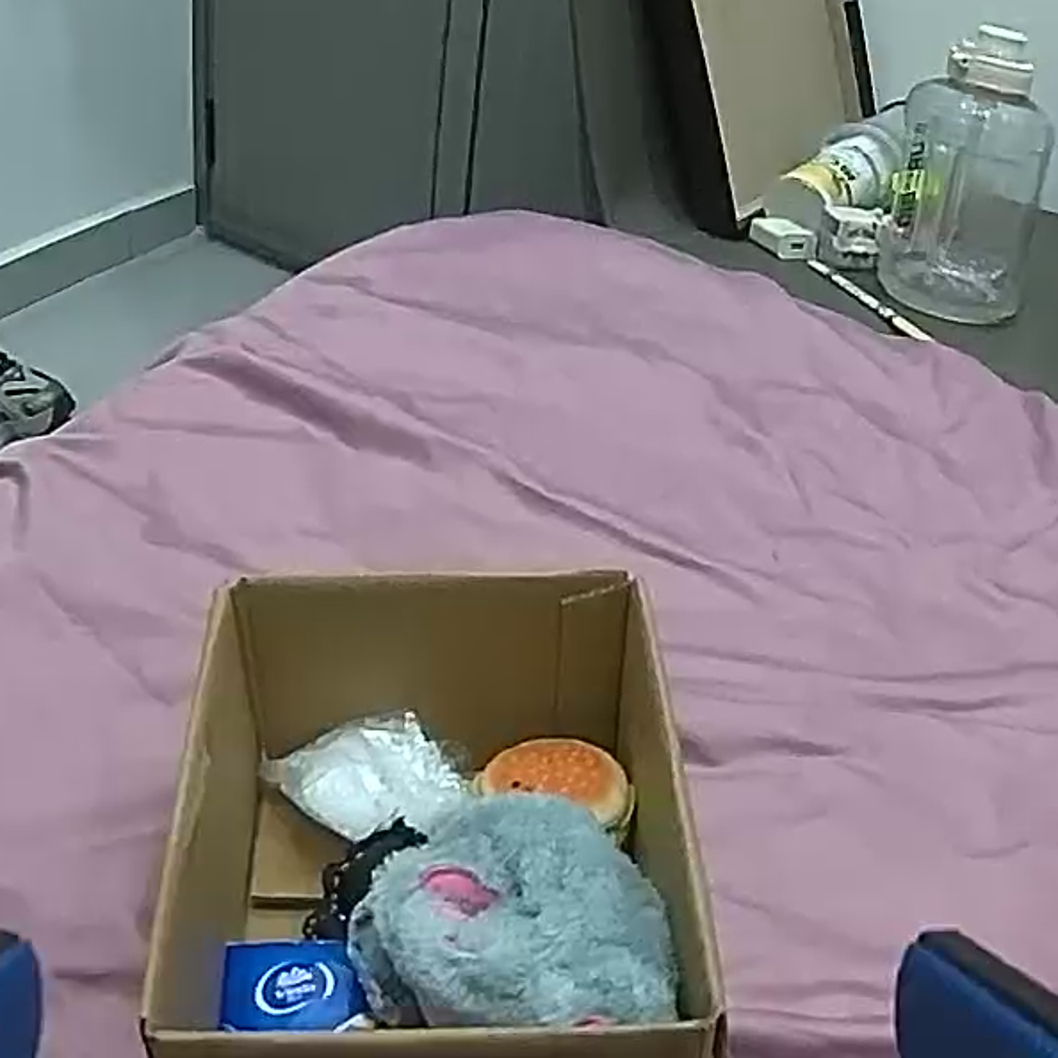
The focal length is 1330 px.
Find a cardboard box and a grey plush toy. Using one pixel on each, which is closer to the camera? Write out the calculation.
Cardboard box: at (492, 656), depth ≈ 49.7 cm
Grey plush toy: at (522, 914), depth ≈ 36.4 cm
Compare the depths: 36.4 < 49.7
Closer to the camera: grey plush toy
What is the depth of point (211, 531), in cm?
64.2
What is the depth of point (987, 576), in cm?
65.2
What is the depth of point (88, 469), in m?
0.671
